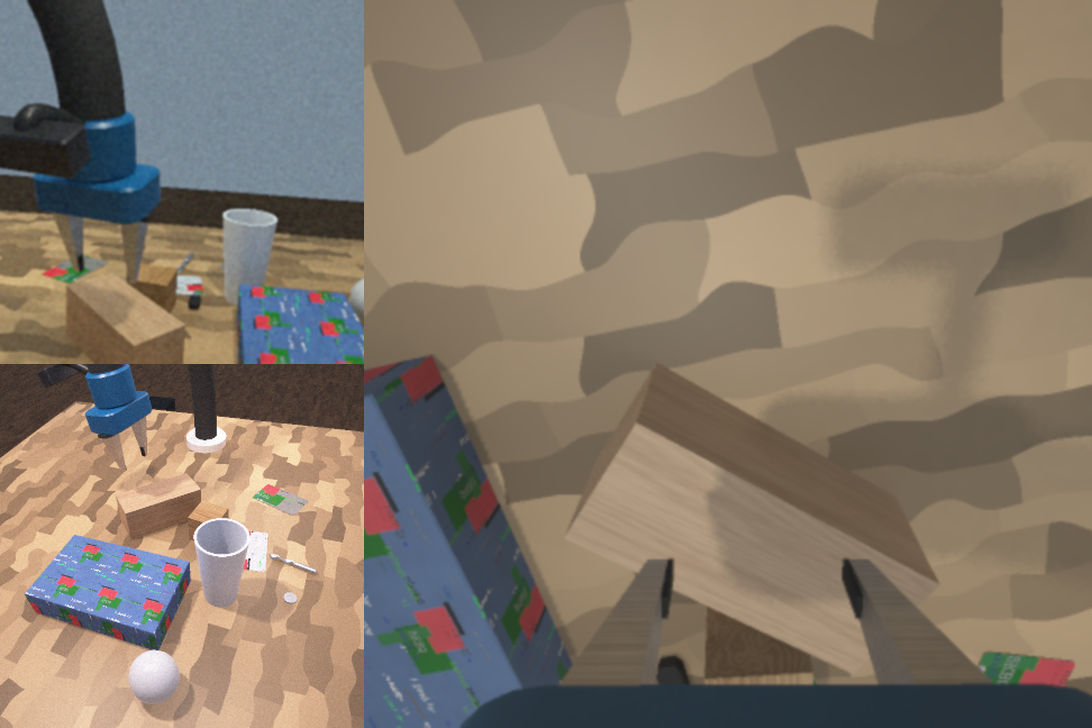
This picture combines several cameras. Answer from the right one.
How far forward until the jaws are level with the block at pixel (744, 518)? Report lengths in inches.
2 in.
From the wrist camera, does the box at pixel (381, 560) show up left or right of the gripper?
That's left.
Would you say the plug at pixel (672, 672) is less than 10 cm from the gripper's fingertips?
No
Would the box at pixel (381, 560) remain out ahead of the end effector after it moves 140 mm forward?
No
